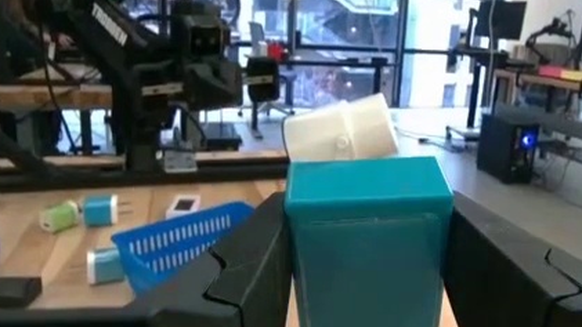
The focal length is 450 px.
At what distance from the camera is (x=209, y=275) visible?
0.224 feet

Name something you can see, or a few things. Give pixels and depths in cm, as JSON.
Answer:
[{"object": "teal block", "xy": [367, 266], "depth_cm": 10.1}]

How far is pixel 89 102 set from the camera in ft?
5.348

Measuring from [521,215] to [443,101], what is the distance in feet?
7.763

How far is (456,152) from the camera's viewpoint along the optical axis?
392.7 cm

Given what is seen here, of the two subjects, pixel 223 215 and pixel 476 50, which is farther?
pixel 476 50

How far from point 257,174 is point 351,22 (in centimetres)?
389.7

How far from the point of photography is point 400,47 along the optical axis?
4459 mm

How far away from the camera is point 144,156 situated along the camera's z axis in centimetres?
74.1

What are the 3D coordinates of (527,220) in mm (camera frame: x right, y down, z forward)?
(1421, 342, 2596)

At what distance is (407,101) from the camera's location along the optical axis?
4.709 meters

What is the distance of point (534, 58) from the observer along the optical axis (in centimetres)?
352.1

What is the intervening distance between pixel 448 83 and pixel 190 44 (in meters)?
4.601

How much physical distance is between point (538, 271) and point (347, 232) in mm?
41

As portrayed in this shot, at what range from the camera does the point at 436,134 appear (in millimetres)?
4104

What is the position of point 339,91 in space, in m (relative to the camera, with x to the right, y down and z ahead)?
(0.491, -0.725, 4.458)

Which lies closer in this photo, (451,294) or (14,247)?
(451,294)

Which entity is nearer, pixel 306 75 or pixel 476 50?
pixel 476 50
